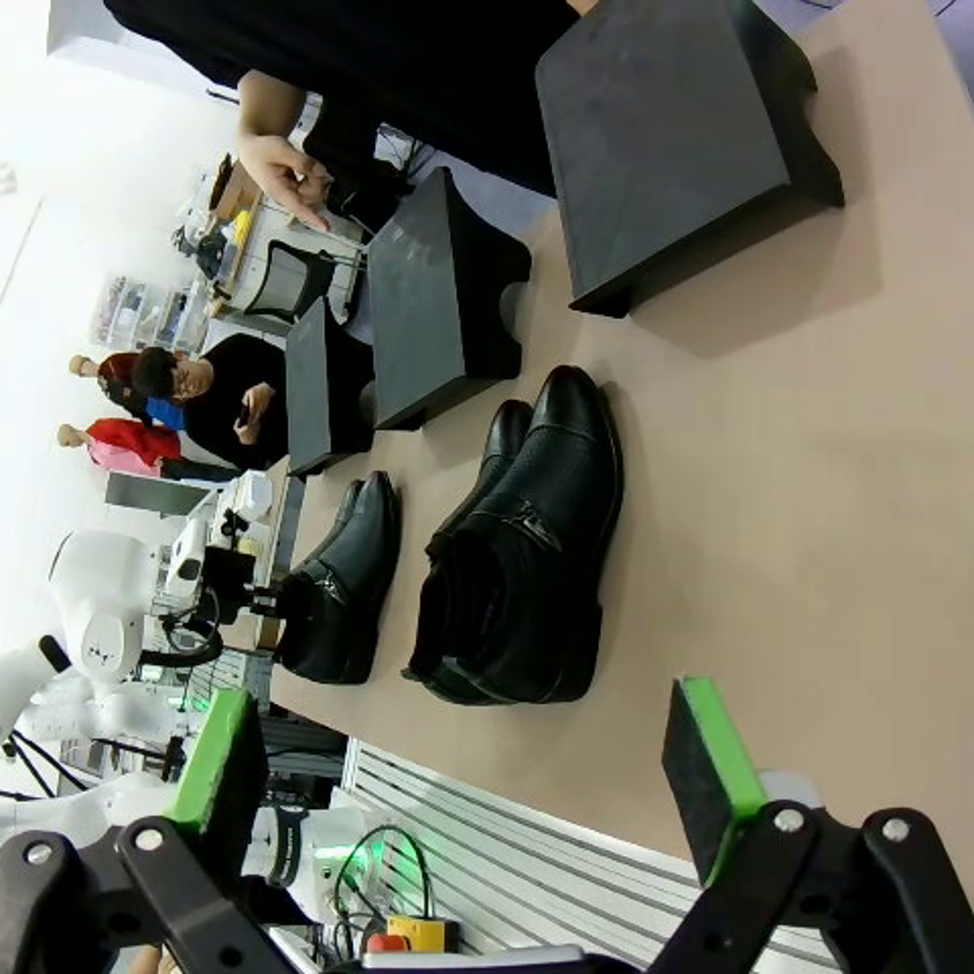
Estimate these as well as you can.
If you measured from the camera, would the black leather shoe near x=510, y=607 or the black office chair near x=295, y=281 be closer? The black leather shoe is in front.
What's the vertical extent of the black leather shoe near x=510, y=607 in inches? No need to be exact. Its top is 4 in up.
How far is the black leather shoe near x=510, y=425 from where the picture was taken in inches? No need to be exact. Somewhere near 25 in.
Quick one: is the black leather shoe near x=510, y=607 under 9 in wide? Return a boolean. true
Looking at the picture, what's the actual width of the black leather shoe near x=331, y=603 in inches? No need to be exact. Around 4 in across.
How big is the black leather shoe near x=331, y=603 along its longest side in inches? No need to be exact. 10 in, roughly.
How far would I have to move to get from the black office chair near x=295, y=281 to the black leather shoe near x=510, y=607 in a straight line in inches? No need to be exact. Around 169 in, point to point.
